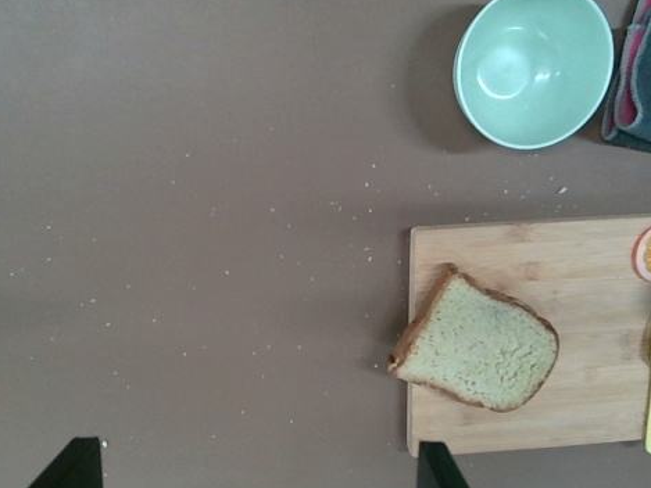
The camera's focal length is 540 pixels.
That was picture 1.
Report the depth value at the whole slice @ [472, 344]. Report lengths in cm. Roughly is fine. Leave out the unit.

50

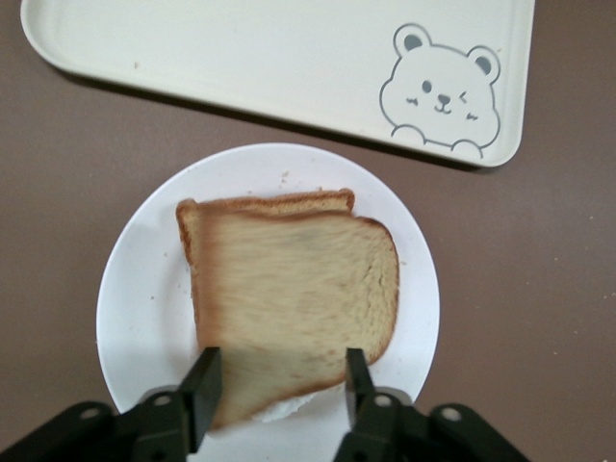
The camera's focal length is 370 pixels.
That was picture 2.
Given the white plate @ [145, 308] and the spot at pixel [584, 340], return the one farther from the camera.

spot at pixel [584, 340]

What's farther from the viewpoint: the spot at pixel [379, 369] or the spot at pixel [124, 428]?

spot at pixel [379, 369]

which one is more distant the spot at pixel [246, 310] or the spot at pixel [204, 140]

spot at pixel [204, 140]

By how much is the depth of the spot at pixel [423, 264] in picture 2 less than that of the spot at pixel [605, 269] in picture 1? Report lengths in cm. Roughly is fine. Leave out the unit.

24

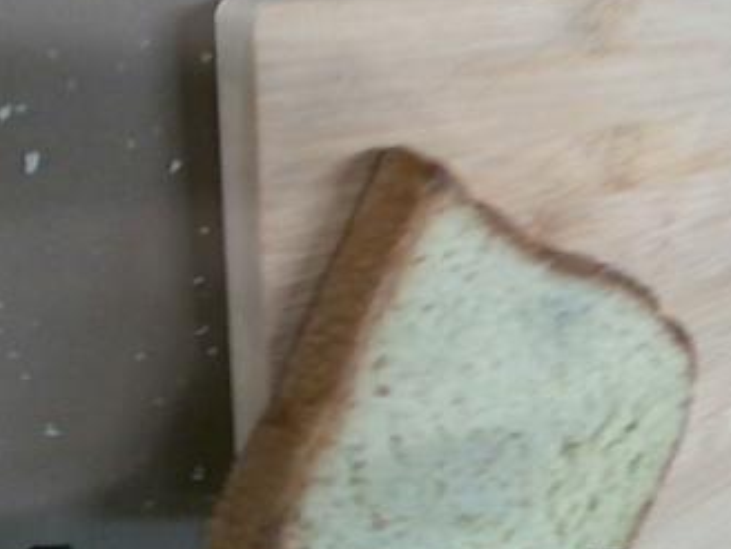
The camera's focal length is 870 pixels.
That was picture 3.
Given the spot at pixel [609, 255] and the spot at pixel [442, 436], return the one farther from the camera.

spot at pixel [609, 255]

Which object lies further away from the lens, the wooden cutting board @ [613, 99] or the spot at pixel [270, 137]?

wooden cutting board @ [613, 99]

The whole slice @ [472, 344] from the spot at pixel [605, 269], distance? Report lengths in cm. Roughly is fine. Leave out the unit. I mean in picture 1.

14

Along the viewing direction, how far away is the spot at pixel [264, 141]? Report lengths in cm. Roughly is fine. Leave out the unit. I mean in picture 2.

28

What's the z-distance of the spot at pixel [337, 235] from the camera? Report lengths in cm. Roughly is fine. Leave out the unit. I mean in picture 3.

19

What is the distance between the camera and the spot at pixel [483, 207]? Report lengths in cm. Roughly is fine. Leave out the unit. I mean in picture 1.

50

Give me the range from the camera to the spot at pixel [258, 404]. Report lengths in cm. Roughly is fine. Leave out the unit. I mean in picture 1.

53

